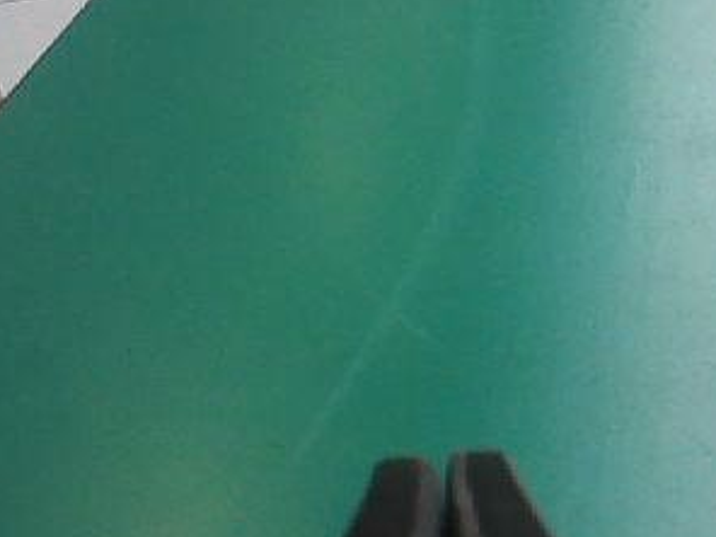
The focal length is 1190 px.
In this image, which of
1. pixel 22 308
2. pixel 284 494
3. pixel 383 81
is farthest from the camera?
pixel 383 81

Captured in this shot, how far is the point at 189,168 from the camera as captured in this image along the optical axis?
46.7 cm

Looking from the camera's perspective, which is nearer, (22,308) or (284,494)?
(284,494)

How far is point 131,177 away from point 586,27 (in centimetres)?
21.2

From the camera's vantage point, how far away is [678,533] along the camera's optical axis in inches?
12.72

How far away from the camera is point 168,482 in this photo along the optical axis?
0.35 meters

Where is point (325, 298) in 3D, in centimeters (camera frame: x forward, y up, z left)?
(40.5, -1.0, 1.1)

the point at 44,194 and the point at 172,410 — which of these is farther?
the point at 44,194

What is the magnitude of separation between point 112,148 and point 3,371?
0.397 ft

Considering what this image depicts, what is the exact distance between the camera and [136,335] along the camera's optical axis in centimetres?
39.9

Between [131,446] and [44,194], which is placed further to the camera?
[44,194]

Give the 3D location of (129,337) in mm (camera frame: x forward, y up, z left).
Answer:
(398, -22, 74)

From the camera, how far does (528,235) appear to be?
0.42 meters

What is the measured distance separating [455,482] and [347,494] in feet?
0.78

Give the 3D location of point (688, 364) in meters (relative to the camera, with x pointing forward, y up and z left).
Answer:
(0.369, -0.030, -0.103)

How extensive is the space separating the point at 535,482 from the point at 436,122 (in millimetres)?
185

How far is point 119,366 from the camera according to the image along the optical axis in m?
0.39

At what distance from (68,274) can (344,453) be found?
0.13 m

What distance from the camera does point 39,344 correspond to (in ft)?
1.31

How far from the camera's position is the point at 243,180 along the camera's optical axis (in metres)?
0.46

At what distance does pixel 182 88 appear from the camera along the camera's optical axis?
51.1 cm

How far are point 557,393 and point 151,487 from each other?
4.86 inches

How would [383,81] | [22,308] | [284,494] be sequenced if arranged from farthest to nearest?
[383,81] > [22,308] > [284,494]
